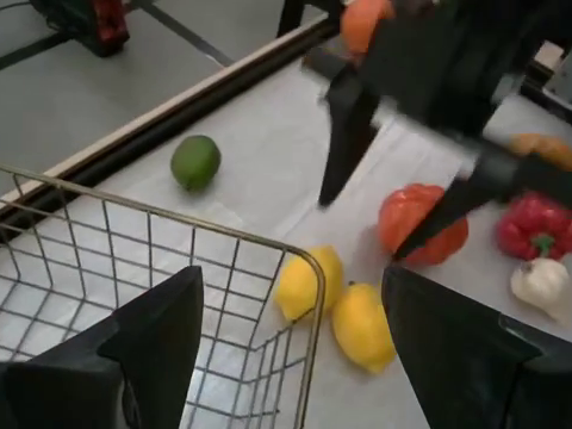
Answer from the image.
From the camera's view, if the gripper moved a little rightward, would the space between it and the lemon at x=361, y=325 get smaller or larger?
smaller

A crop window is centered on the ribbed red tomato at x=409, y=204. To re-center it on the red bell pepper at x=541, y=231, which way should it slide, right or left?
right

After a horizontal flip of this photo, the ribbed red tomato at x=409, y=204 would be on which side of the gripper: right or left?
left

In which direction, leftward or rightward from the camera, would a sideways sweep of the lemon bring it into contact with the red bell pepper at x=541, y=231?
rightward

